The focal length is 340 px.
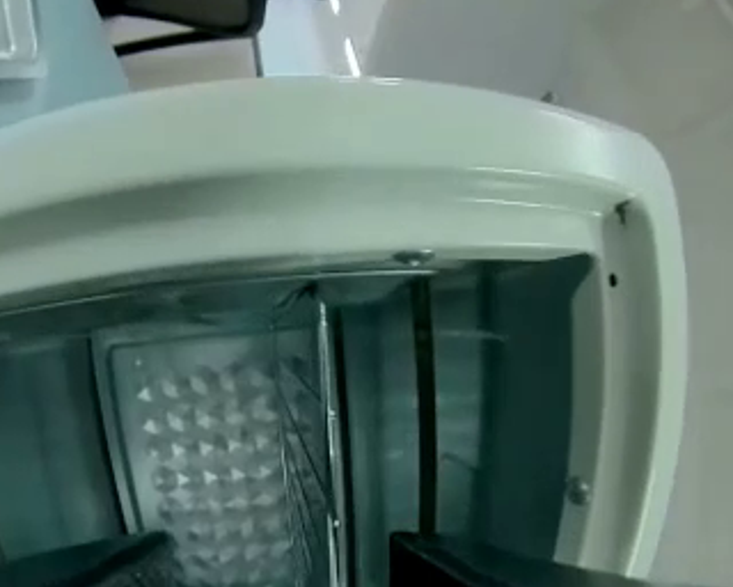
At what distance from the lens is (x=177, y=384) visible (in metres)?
0.258

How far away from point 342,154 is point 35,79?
1.152ft

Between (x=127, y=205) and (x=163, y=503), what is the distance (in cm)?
31.6

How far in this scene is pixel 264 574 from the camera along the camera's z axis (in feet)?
0.855

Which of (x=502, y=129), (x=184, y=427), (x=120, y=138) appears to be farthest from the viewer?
(x=184, y=427)

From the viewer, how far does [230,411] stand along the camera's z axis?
270 mm

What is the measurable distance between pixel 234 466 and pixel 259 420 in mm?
50

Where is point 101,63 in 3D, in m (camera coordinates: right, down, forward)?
(-0.327, -0.336, 0.356)

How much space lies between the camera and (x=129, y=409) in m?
0.241

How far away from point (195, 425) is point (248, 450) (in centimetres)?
5.3

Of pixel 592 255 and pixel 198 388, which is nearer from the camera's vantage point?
pixel 592 255

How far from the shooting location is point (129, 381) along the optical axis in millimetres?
244

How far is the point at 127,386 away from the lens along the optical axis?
0.796 ft

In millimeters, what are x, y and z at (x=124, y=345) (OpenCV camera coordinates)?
(-203, 37, 245)

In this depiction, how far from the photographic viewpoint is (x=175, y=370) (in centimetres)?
25.9

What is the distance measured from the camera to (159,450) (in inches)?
9.66

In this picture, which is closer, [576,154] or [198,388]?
[576,154]

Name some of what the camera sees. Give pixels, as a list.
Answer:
- wire rack (333, 473)
